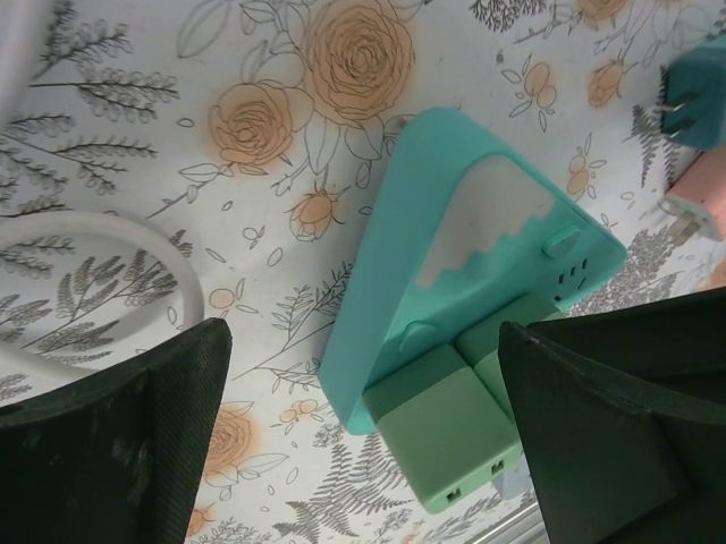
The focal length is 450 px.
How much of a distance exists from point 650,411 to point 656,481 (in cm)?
1.0

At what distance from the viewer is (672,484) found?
0.210 feet

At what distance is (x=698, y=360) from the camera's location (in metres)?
0.135

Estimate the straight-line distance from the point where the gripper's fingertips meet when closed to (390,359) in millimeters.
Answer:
23

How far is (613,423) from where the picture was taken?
3.11 inches

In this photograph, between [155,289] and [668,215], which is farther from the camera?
[668,215]

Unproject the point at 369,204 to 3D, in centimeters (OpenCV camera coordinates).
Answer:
(0.4, -2.7, 17.5)

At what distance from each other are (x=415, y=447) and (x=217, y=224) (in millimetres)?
104

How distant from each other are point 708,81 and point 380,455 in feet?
0.805

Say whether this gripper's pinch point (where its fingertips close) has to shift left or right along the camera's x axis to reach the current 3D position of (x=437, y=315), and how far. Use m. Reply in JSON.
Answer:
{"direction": "right", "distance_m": 0.027}

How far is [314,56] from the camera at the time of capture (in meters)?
0.141

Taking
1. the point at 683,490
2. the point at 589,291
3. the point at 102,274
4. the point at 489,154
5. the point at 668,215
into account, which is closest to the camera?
the point at 683,490

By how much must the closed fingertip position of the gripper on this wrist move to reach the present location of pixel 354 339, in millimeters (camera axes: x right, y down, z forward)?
(-3, 7, 23)

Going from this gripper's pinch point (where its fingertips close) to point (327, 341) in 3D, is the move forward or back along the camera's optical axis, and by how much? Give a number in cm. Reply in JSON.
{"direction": "forward", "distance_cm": 5.2}

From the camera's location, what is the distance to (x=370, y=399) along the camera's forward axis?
0.170 metres

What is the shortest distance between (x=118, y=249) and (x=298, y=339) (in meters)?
0.081

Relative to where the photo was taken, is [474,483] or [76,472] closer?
[76,472]

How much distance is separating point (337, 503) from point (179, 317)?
0.551 feet

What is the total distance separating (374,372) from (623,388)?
0.094 m

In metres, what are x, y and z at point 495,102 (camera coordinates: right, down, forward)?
(0.054, -0.068, 0.175)

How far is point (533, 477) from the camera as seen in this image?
0.117 metres

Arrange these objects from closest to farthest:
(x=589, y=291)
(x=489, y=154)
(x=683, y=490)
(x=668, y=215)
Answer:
(x=683, y=490), (x=489, y=154), (x=589, y=291), (x=668, y=215)

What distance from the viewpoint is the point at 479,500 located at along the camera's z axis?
34.1 centimetres

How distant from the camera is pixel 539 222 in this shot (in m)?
0.155

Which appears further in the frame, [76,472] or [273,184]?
[273,184]

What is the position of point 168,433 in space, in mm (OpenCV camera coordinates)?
(-45, 38, 104)

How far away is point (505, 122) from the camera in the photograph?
0.182m
